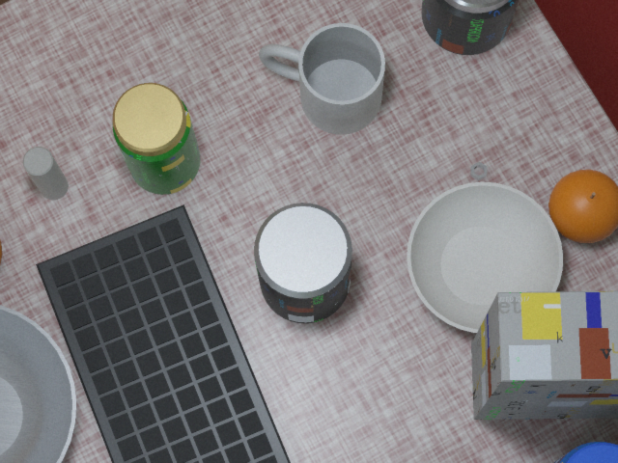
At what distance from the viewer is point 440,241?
1.265m

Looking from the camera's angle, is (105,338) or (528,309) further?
(105,338)

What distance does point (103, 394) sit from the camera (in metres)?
1.231

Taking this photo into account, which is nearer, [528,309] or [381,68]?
[528,309]

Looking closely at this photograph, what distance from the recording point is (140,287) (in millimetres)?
1249

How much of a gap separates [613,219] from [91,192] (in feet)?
1.402

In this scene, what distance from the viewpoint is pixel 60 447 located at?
3.934ft

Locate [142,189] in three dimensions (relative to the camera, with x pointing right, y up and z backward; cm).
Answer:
(-13.8, 3.5, -128.6)

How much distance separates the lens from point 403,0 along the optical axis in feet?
4.345

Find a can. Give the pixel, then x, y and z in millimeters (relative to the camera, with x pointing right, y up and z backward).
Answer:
[303,262], at (-4, -23, -1156)

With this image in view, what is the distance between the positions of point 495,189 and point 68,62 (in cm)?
37.8

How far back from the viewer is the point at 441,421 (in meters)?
1.236

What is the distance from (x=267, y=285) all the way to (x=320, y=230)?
58mm

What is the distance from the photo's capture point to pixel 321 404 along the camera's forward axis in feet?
4.071

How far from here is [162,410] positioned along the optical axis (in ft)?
4.016

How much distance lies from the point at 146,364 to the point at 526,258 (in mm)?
320

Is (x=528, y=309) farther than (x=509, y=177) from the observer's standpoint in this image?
No

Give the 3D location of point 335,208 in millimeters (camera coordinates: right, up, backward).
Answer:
(22, 19, -1280)

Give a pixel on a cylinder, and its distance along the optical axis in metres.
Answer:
(45,173), 1.214 metres
